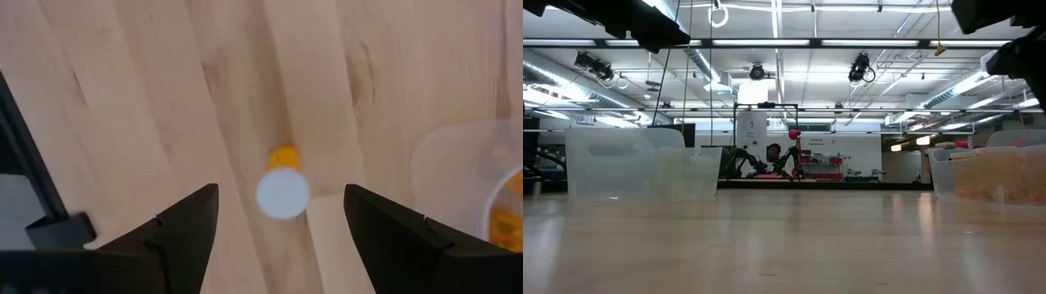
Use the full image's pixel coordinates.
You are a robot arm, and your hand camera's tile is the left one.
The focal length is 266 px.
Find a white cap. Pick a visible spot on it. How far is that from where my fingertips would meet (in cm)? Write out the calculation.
Where the fingertips would meet: at (285, 194), depth ≈ 10.9 cm
White cap: at (284, 193), depth ≈ 12.9 cm
Ahead = object depth − fingertip depth = 12.9 − 10.9 = 2.0 cm
Right of the fingertips ≈ 0.1 cm
Down from the fingertips ≈ 0.3 cm
Straight-line distance = √(ahead² + right² + down²) = √(2.0² + 0.1² + 0.3²) = 2.0 cm
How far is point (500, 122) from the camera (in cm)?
16.7
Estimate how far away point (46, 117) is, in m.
0.195
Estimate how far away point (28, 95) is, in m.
0.192
